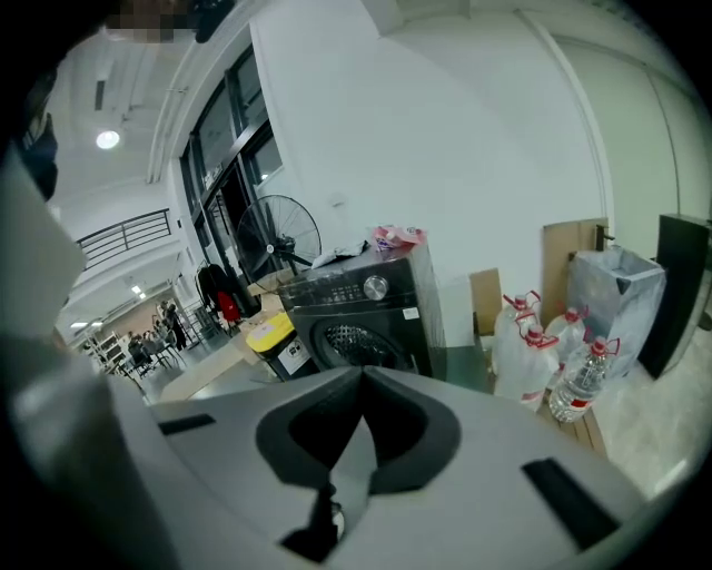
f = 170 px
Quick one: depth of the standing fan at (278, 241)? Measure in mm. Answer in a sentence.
From the viewpoint of this photo, the standing fan at (278, 241) is 1220 millimeters away.
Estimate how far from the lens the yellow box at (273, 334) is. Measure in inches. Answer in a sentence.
The camera is separated from the yellow box at (273, 334) by 39.4 inches.
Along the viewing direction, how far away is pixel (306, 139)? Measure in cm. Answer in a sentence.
From the viewpoint of this photo, pixel (306, 139) is 110.1 centimeters away.
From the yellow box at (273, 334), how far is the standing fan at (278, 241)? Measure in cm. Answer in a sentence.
The straight-line distance between the yellow box at (273, 334) and the standing fan at (278, 241) is 70.8 centimeters.
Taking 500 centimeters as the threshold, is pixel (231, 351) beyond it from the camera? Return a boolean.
False
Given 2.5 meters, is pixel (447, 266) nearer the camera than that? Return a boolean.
True
